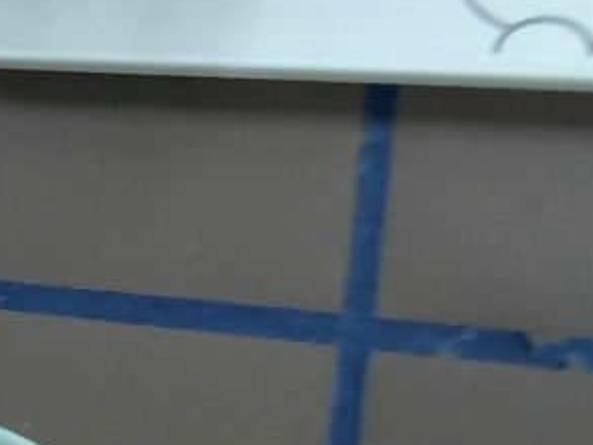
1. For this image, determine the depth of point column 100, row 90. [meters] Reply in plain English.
In camera coordinates, point column 100, row 90 has a depth of 0.311 m.
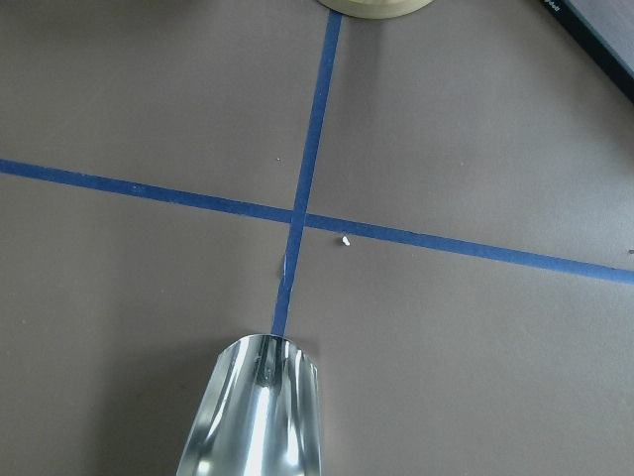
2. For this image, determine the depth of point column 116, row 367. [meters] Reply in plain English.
In camera coordinates, point column 116, row 367 has a depth of 0.336 m.
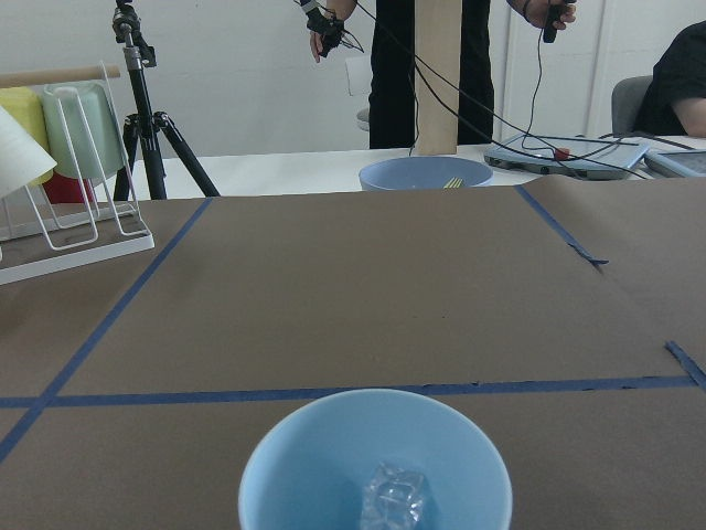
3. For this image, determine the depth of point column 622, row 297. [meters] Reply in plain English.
In camera coordinates, point column 622, row 297 has a depth of 0.398 m.
